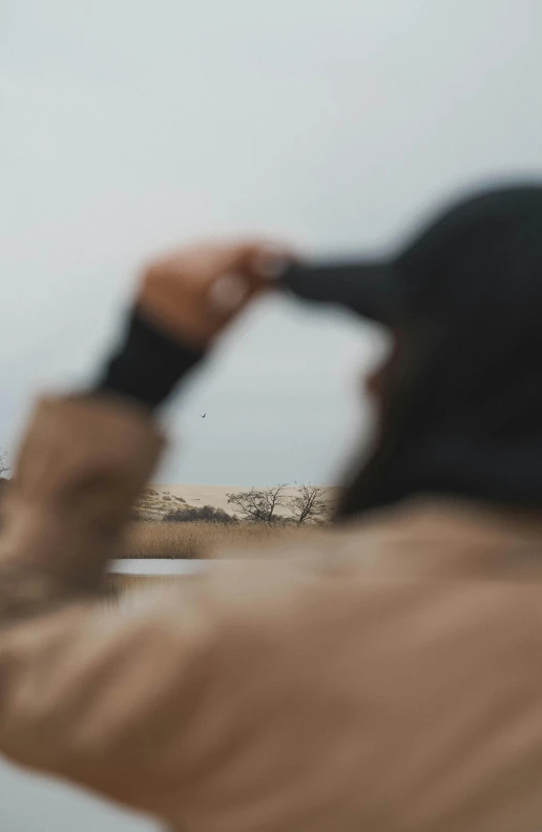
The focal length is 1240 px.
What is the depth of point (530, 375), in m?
1.015
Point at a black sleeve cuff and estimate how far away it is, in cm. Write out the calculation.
Position in the image: (147, 364)
Endpoints: (95, 392), (183, 342)
Size in the image = √((183 - 95)² + (392 - 342)²) = 101 px
Actual size ≈ 8.5 cm
Depth = focal length · actual size / size in the image = 1240 · 8.5 / 101 = 104.4 cm
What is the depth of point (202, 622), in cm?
97.7
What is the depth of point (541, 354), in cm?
101.3
